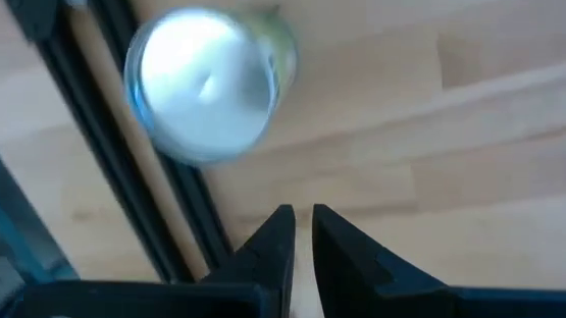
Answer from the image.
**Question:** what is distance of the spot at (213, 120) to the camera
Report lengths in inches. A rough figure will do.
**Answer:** around 6 in

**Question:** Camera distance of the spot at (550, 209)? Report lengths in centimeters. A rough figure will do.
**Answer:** around 24 cm

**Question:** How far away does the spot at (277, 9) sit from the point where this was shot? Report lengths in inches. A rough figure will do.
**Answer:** around 8 in

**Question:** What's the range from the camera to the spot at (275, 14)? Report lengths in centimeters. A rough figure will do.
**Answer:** around 21 cm

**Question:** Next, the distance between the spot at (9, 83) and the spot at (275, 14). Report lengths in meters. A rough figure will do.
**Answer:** around 0.23 m

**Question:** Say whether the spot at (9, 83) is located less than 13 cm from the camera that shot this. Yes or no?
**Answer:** no

